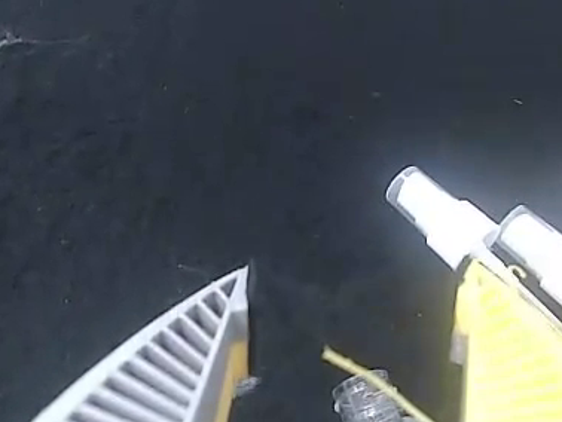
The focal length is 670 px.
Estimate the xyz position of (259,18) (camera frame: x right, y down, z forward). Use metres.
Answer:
(-0.011, -0.094, 0.327)

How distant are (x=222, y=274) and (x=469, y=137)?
0.411 ft

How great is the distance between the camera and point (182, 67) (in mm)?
306

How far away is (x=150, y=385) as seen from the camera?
9.6 centimetres

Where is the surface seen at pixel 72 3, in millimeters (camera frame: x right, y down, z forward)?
(-99, -99, 326)

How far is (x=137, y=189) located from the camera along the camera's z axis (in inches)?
10.65

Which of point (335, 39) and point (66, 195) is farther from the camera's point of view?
point (335, 39)

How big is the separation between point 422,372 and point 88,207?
139mm

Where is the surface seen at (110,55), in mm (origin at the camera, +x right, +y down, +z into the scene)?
(-77, -70, 308)

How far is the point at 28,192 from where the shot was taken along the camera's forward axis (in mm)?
268

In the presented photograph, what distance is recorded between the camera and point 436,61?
317 millimetres

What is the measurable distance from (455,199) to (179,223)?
106 mm

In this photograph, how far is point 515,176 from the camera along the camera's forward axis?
282 millimetres

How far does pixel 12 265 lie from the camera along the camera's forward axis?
251 mm

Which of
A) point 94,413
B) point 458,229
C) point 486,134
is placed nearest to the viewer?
point 94,413

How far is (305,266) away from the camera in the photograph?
25.5cm

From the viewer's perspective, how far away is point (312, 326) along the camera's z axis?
0.794 ft

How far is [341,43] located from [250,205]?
103 mm

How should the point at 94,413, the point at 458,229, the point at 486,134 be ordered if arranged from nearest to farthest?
the point at 94,413, the point at 458,229, the point at 486,134

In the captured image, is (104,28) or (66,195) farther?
(104,28)

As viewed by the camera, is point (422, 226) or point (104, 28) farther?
point (104, 28)

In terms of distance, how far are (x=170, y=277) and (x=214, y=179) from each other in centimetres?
4.6

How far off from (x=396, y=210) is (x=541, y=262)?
0.194 feet
